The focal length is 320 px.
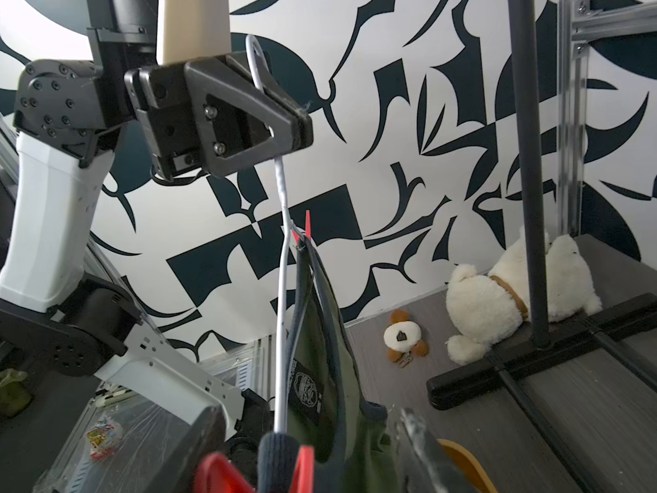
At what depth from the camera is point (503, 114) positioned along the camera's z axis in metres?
0.646

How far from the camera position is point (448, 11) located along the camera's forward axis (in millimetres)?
553

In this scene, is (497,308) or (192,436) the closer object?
(192,436)

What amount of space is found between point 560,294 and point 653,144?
0.909ft

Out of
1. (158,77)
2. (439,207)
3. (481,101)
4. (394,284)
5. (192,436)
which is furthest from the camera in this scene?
(394,284)

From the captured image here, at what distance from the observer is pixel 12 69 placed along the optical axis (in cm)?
49.8

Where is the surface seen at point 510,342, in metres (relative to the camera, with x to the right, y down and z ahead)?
(0.318, 0.157, 0.570)

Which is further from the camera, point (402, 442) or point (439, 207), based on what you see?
point (439, 207)

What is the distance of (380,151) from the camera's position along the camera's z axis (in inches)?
25.74

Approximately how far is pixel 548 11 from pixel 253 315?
2.721 ft

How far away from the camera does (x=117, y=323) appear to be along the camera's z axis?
38.7 cm

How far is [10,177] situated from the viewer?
1.912ft

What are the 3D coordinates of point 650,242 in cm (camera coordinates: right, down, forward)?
(59.3, -0.8, 60.6)

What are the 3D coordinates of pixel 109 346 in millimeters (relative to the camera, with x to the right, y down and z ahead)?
(-257, 110, 366)

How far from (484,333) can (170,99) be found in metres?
0.570

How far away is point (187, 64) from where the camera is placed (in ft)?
0.603

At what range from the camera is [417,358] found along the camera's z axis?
2.043ft

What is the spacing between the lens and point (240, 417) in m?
0.473

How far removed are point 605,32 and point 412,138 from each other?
1.067ft

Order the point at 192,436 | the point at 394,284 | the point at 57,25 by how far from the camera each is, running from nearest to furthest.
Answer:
the point at 192,436
the point at 57,25
the point at 394,284

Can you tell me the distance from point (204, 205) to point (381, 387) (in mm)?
485

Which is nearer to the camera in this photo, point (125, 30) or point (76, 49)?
point (125, 30)

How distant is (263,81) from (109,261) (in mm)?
677
